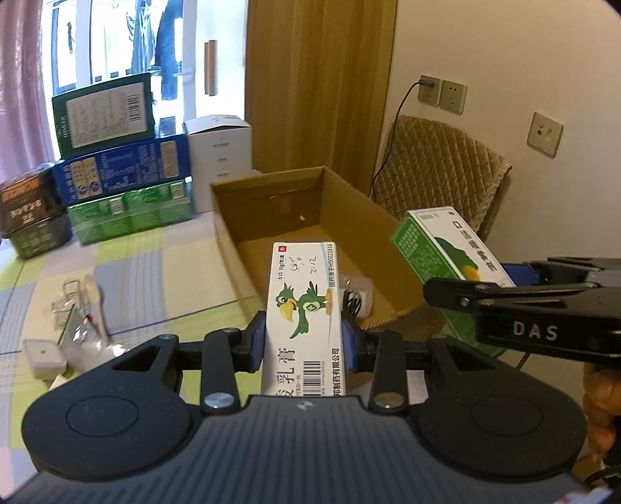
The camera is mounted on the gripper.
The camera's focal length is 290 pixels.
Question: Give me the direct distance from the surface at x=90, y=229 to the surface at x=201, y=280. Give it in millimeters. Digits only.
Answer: 279

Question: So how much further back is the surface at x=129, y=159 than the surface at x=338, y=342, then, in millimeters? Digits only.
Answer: 317

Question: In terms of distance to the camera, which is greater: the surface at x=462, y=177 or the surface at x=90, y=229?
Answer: surface at x=462, y=177

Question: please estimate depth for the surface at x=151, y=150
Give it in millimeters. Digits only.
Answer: 459

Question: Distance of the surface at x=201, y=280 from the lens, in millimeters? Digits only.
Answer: 445

